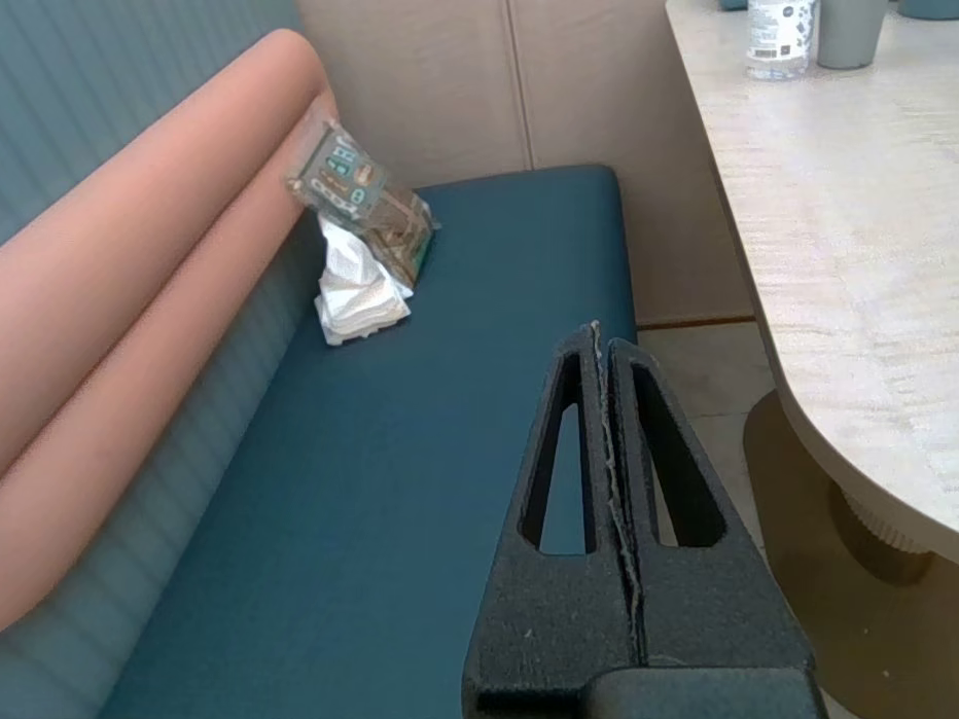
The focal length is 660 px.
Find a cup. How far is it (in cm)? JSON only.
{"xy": [839, 37], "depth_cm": 73.8}
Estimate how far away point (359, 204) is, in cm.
107.1
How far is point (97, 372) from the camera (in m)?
0.62
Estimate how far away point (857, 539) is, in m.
1.11
